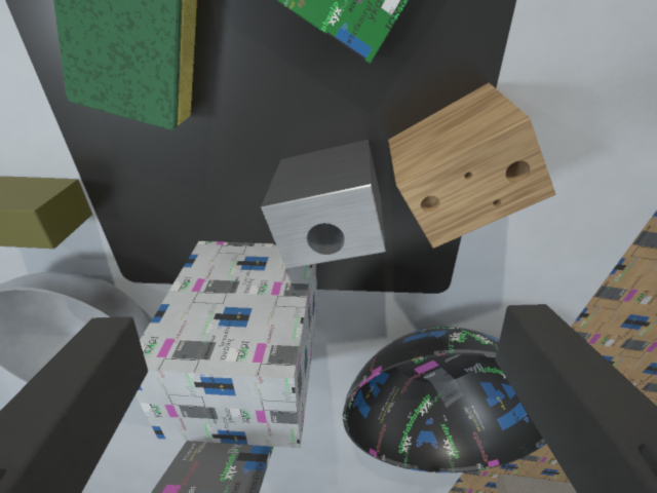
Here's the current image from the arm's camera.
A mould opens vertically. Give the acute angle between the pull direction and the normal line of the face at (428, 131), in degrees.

90

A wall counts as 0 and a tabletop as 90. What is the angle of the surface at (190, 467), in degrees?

29

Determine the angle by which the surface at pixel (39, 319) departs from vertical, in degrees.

43

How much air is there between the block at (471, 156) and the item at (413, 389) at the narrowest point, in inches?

4

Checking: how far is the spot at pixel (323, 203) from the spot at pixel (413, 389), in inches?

10

